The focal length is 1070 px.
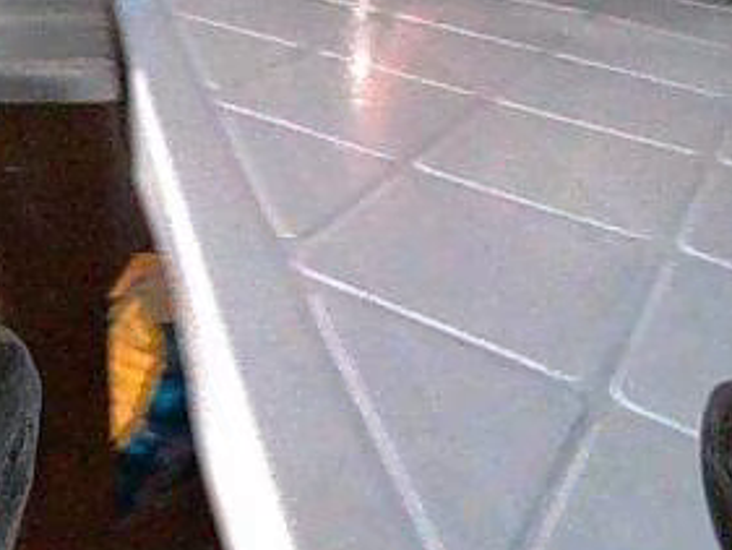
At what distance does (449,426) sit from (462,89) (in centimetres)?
29.8

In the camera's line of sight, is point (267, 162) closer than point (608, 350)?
No

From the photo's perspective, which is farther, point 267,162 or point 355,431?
point 267,162

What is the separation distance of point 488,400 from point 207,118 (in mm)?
234

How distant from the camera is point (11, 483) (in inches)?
3.70

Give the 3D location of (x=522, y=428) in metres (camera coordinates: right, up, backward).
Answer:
(0.040, -0.039, -0.271)

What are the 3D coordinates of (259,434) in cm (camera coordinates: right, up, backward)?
(-2.6, -3.9, -25.8)

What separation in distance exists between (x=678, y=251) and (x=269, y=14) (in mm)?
341

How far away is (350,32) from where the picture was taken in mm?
616

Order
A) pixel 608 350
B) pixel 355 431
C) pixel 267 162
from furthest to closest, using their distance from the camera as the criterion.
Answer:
pixel 267 162 → pixel 608 350 → pixel 355 431

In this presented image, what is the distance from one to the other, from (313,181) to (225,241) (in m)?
0.07

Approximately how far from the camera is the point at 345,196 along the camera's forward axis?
15.71 inches

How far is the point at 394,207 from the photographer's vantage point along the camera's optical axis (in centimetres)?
39.3

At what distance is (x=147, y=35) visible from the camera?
22.59 inches

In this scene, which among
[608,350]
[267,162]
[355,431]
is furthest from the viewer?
[267,162]

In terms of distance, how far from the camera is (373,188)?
40.7 cm

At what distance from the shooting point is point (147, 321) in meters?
0.89

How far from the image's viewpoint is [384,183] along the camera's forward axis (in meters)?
0.41

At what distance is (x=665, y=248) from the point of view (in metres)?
0.38

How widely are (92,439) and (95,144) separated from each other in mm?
200

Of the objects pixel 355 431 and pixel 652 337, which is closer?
pixel 355 431

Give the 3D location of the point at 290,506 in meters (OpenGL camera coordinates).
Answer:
(-0.017, -0.052, -0.233)

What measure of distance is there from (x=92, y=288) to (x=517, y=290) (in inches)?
12.78
